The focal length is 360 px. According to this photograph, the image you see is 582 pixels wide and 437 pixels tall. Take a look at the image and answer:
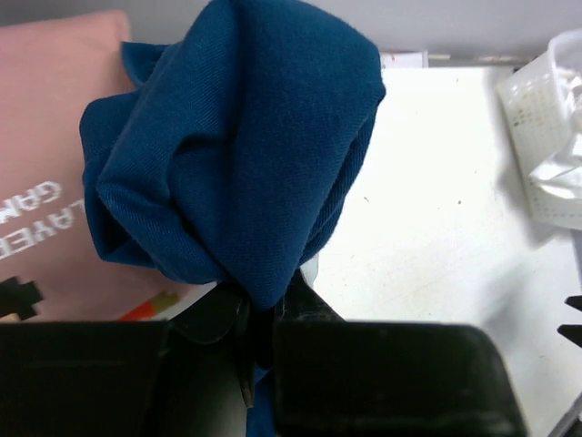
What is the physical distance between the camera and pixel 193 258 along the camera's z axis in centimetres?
10.1

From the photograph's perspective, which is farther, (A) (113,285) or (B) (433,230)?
(B) (433,230)

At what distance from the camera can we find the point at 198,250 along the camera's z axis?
0.101 metres

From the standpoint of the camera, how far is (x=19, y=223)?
8.75 inches

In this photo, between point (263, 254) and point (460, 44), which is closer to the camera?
point (263, 254)

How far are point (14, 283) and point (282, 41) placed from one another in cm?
22.7

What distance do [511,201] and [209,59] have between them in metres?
0.712

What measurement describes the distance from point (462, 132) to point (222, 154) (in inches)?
23.17

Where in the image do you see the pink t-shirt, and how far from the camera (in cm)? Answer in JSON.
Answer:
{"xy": [45, 182], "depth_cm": 22.9}

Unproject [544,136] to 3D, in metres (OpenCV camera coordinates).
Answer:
(0.443, -0.146, 0.601)

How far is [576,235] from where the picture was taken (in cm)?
78.8

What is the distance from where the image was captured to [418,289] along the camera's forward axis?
50.1 centimetres

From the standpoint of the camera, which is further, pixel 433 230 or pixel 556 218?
pixel 556 218

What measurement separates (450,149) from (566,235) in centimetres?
42.9

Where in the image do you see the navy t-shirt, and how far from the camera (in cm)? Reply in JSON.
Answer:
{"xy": [236, 137], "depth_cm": 9.7}

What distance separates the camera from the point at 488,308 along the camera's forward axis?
1.937 feet

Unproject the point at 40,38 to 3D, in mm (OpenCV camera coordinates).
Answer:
(-161, -121, 234)

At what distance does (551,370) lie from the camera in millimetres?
686

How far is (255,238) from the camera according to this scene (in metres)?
0.093
